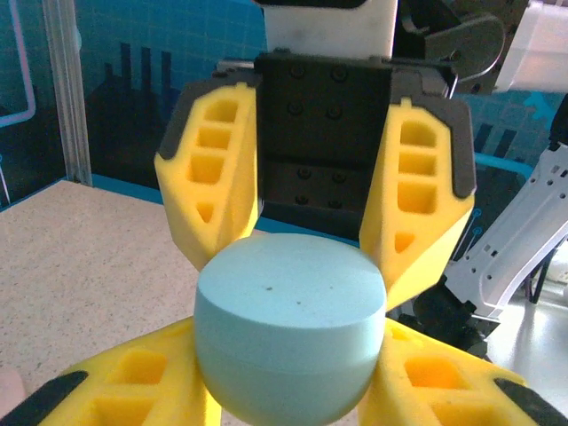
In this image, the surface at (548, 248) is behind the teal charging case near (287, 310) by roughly 30.1 centimetres.
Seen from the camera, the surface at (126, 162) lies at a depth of 79.8 centimetres.
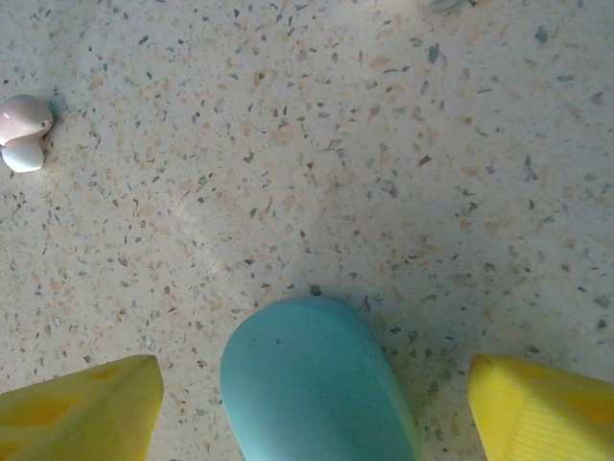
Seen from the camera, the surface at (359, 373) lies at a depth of 8.6 centimetres.
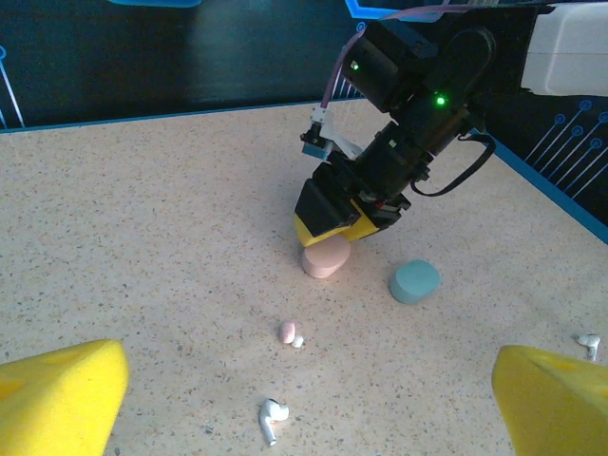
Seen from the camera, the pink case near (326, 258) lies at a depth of 40.0 centimetres.
